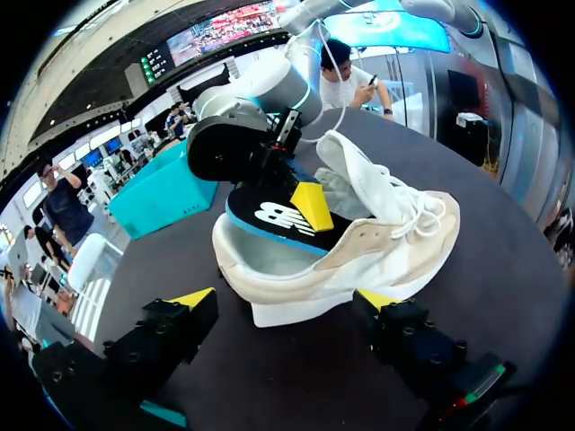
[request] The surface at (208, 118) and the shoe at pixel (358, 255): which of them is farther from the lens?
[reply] the surface at (208, 118)
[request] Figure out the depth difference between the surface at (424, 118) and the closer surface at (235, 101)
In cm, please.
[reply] 108.7 cm
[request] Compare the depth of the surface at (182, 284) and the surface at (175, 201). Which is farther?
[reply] the surface at (175, 201)
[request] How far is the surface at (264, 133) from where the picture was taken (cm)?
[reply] 18.1 cm
